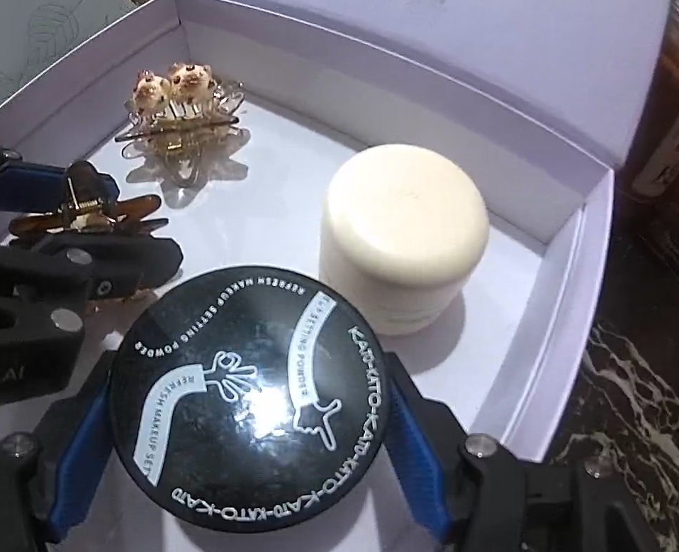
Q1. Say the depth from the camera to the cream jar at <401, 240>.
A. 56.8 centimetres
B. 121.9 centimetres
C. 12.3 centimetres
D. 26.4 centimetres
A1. C

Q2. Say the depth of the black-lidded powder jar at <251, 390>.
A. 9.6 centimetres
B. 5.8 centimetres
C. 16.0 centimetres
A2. A

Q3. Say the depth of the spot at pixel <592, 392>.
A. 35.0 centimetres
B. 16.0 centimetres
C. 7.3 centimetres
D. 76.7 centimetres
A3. B

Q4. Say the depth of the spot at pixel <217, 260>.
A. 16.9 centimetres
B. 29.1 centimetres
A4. A

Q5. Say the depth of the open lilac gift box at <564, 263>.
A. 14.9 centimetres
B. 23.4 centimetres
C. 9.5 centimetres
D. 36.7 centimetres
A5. A

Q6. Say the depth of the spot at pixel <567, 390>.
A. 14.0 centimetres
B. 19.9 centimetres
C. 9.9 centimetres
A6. C

